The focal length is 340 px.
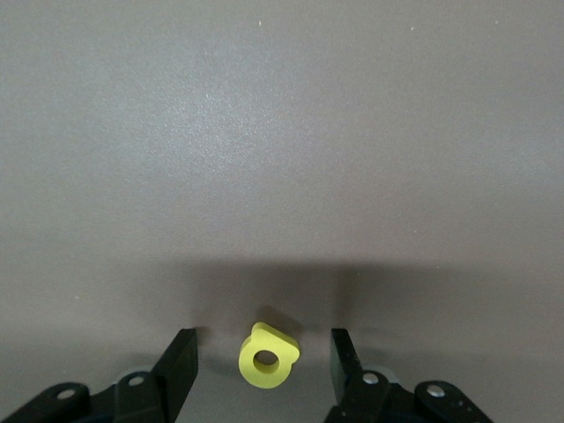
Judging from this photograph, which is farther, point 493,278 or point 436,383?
point 493,278

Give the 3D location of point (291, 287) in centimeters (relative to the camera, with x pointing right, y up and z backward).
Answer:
(0.3, -3.4, -16.0)

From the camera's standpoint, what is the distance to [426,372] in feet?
0.540

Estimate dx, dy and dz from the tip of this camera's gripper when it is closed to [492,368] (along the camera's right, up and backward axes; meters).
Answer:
(0.112, -0.013, -0.002)

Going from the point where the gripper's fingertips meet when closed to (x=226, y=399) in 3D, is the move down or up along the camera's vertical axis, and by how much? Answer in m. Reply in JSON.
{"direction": "down", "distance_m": 0.025}

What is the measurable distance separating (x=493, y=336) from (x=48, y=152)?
226 millimetres

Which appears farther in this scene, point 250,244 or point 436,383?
point 250,244

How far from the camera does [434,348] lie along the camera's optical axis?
0.539 ft

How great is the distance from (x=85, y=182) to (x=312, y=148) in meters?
0.104

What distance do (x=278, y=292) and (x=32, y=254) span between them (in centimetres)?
11.3

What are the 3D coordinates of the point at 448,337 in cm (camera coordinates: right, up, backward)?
(8.0, -5.9, -16.4)

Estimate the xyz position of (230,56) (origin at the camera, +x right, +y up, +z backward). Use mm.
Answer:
(-25, 72, -154)

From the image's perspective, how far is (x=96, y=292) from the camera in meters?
0.155

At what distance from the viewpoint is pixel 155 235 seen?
0.509 ft

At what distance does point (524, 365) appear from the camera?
16.7cm

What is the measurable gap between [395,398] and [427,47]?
14.9 centimetres

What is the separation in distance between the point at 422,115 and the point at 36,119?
0.175 m

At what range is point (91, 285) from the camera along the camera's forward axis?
0.155 m

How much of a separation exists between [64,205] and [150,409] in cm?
10.5

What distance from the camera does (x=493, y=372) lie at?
166mm

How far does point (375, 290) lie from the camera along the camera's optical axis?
16.2 centimetres

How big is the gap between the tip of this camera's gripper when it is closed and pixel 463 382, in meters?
0.100

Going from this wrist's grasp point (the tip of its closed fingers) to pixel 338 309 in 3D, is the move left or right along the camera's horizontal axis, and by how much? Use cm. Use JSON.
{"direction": "right", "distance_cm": 3.6}

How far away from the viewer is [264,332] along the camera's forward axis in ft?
0.503

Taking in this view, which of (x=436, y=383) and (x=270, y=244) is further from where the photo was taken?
(x=270, y=244)
